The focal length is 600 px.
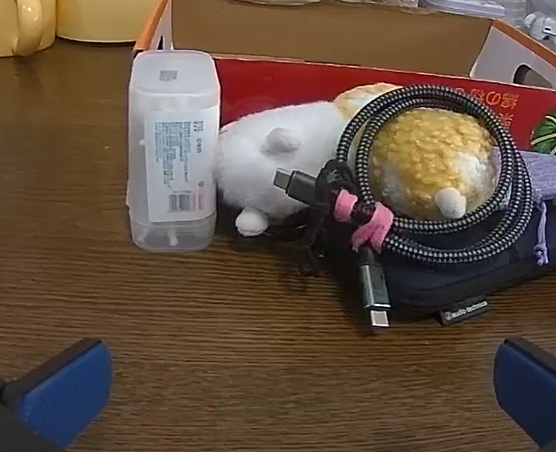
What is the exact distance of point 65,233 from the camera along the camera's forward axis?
0.975 ft

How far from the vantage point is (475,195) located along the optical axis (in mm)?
254

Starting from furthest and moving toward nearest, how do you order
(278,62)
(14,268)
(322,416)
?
1. (278,62)
2. (14,268)
3. (322,416)

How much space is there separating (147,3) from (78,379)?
534 millimetres

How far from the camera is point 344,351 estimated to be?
24.5 centimetres

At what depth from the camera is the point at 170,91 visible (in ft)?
0.84

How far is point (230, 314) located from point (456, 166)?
0.12 m

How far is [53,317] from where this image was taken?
0.800 ft

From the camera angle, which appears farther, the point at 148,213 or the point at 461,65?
the point at 461,65

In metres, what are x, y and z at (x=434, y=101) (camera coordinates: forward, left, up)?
(0.276, -0.075, 0.059)

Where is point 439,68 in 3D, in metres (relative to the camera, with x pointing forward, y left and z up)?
(0.583, -0.164, 0.159)

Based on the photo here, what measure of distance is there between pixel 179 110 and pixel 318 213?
75mm

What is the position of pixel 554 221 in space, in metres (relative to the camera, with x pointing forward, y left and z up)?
(0.303, -0.150, 0.001)

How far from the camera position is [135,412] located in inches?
8.19

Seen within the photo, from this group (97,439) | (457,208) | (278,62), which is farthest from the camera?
(278,62)

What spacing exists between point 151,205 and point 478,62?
43.3cm

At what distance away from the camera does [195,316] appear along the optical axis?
0.837 feet

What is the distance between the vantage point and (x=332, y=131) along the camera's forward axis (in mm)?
281

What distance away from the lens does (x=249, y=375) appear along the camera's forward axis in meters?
0.23

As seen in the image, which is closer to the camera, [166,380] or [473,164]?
[166,380]

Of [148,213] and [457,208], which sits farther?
[148,213]

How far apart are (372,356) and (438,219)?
0.07 metres

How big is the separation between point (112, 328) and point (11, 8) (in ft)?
1.31
